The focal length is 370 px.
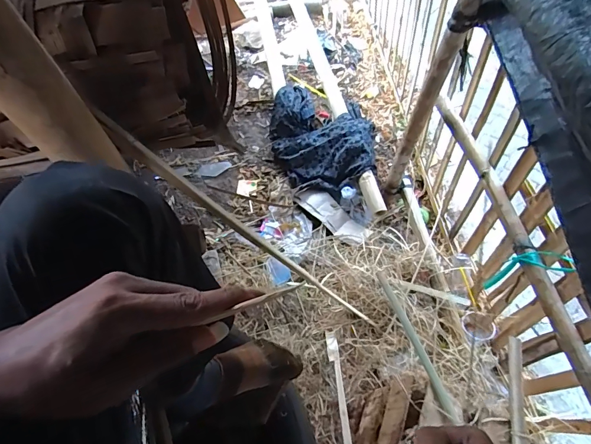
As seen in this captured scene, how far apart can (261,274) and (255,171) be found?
0.466 m

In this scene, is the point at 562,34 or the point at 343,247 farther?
the point at 343,247

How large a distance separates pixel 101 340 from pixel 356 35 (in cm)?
198.5

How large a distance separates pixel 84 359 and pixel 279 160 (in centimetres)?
129.6

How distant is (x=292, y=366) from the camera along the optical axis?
606 mm

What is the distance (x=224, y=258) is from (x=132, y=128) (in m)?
0.697

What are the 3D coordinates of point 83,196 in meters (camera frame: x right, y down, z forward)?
(-0.140, -0.017, 0.242)

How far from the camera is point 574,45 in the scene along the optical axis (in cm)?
47.8

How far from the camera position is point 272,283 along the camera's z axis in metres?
1.161

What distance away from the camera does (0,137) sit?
1.746 feet

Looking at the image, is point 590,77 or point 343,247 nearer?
point 590,77

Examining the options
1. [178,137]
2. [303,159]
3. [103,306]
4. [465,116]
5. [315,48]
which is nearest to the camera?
[103,306]

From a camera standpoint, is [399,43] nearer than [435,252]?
No

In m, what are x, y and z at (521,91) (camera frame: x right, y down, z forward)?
(0.419, -0.242, 0.681)

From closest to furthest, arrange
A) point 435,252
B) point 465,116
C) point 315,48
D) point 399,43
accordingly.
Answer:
point 465,116
point 435,252
point 399,43
point 315,48

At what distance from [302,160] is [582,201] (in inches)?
37.06

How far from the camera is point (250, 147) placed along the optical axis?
150.4cm

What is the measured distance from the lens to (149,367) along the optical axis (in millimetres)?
210

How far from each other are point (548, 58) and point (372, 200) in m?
0.718

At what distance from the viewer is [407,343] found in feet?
3.394

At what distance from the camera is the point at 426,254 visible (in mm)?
1137

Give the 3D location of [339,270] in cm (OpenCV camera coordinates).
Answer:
(14.1, 15.5, 117.9)

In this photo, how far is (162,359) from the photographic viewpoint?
21.2 cm
